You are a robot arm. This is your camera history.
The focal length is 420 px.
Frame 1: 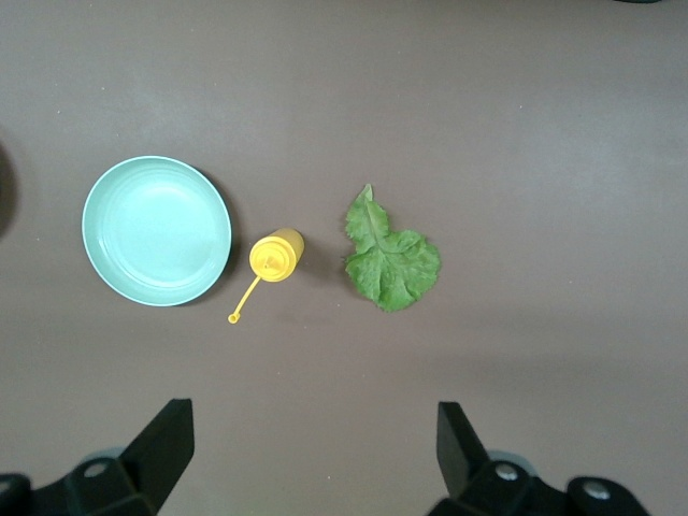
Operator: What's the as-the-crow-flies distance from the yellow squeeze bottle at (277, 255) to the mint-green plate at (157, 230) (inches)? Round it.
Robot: 9 inches
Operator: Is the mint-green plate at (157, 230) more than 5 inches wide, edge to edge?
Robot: Yes
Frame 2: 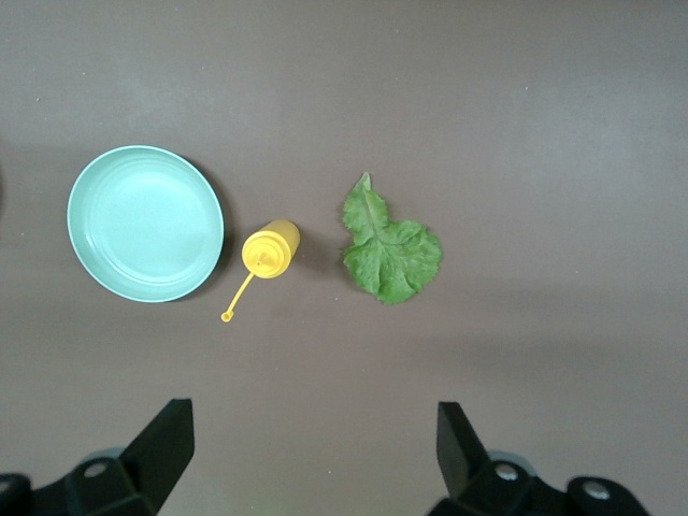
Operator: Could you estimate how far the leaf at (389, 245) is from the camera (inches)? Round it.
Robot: 21 inches
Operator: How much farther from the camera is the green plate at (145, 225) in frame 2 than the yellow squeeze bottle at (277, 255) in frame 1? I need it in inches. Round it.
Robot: 5 inches
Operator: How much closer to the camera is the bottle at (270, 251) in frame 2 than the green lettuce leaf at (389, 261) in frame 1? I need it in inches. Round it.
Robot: 6 inches
